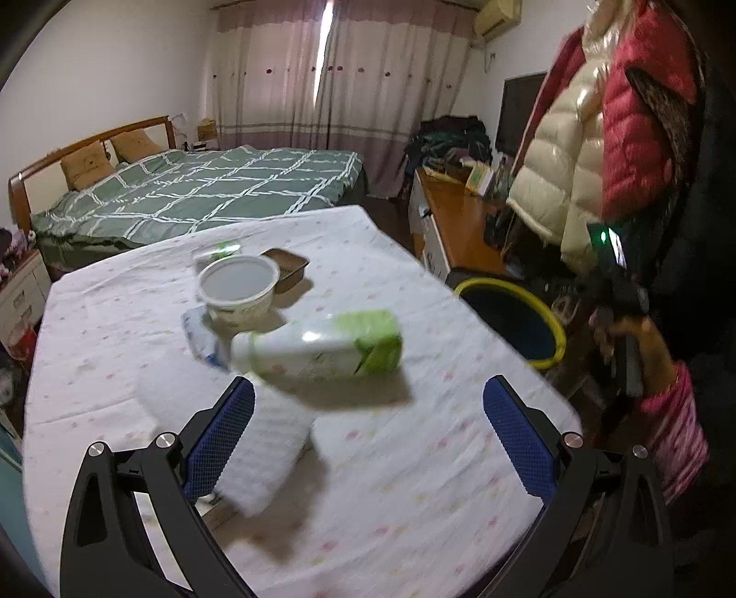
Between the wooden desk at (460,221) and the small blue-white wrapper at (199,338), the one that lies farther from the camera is the wooden desk.
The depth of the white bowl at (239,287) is 0.300 meters.
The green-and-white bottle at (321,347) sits 0.237 meters from the camera.
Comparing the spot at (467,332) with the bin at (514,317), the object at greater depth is the bin at (514,317).
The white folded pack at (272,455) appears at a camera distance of 0.162 meters.
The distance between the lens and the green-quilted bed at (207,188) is 1.248 meters.
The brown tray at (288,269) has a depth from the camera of 0.359 meters.
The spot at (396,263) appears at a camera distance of 0.454 meters.
